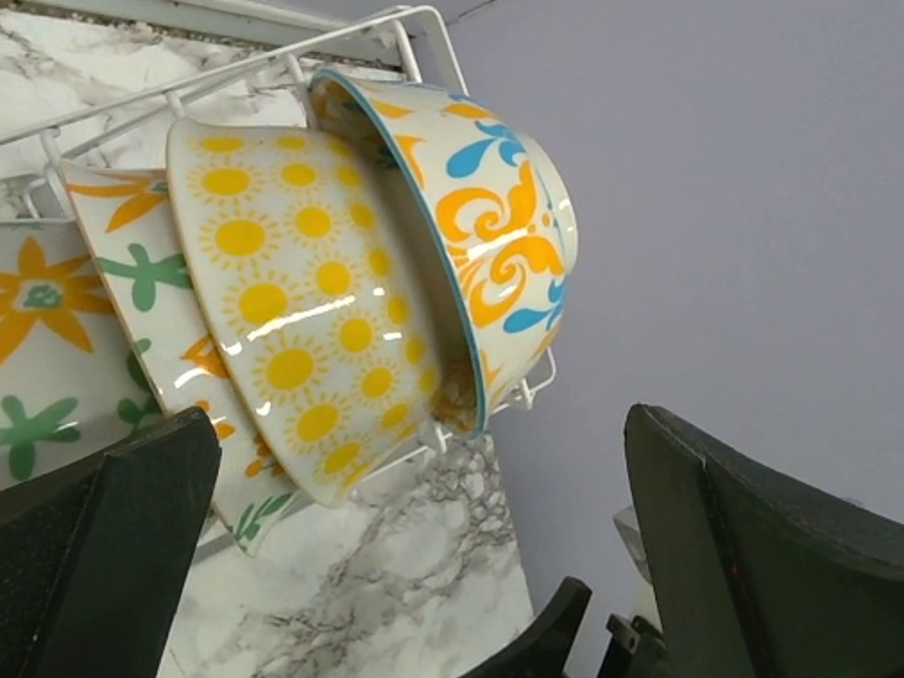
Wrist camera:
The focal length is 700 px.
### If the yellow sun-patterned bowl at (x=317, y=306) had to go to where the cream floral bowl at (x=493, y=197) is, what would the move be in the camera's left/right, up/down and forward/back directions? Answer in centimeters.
Right by 4.2 centimetres, up by 2.9 centimetres, forward by 1.7 centimetres

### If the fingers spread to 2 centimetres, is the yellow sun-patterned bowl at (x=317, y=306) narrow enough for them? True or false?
False

